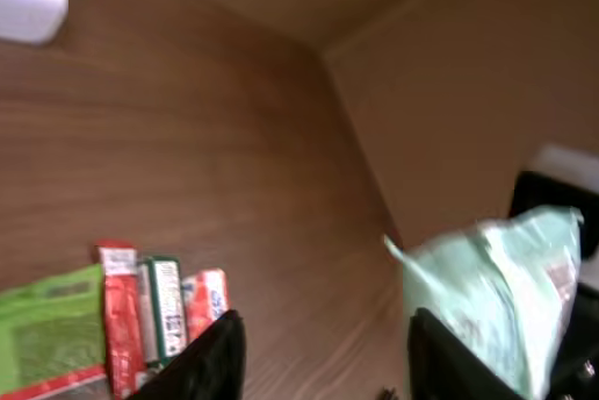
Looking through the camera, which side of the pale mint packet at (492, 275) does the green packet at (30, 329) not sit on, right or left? Right.
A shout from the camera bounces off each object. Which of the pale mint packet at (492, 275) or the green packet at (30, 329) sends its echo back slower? The green packet.
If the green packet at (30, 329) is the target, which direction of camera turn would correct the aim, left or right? Left.
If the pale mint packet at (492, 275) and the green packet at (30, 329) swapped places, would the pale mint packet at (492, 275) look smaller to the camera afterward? Yes.
